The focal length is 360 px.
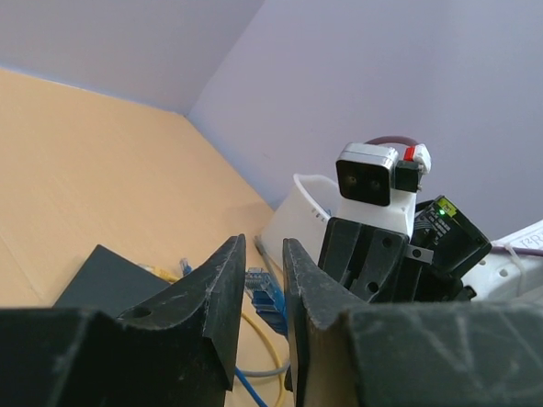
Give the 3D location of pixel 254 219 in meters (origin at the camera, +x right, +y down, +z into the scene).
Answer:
(-0.035, 0.033, 0.772)

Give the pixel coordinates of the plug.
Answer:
[262, 296]

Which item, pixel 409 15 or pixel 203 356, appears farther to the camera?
pixel 409 15

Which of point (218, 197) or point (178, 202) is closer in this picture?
point (178, 202)

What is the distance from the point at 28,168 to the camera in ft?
1.459

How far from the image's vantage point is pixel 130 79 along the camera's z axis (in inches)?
30.54

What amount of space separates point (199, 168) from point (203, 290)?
28.06 inches

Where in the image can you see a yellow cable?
(257, 333)

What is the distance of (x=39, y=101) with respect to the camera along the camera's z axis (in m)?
0.575

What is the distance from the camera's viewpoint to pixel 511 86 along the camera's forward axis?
0.683 metres

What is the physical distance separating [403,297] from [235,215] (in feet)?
1.603

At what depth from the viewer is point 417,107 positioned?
2.487ft

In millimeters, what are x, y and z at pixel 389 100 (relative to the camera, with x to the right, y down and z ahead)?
(257, -225, 780)

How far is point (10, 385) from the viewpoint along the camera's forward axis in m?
0.030

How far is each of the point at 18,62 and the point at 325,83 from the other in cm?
59.5

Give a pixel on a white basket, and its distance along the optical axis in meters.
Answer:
(299, 218), 0.625 meters

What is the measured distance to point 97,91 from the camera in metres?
0.738

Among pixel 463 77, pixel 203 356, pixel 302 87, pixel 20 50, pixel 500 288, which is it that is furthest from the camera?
pixel 302 87

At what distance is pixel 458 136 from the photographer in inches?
28.73

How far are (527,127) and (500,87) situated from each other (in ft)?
0.305
